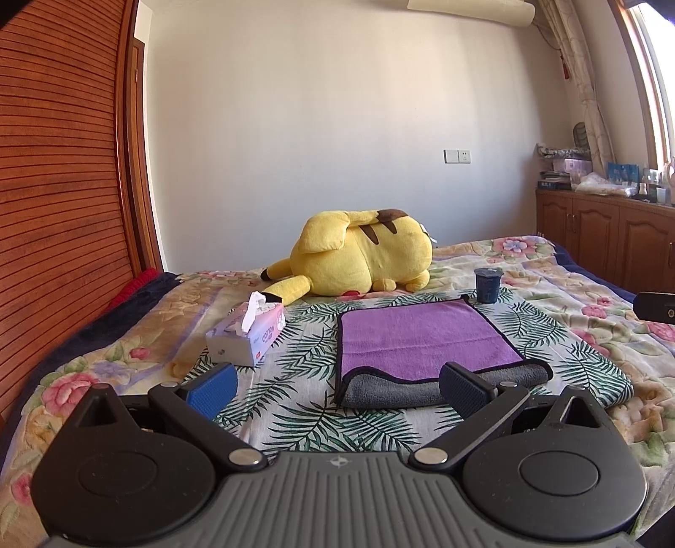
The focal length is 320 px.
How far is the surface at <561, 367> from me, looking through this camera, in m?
That's 0.375 m.
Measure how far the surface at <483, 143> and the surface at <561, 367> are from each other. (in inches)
Looks like 66.9 in.
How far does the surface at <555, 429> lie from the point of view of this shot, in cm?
The depth is 6.1 cm.
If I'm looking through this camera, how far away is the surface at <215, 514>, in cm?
Looks like 4.1 cm.
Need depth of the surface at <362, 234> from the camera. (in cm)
82.1 cm or so.
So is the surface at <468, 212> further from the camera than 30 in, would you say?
Yes
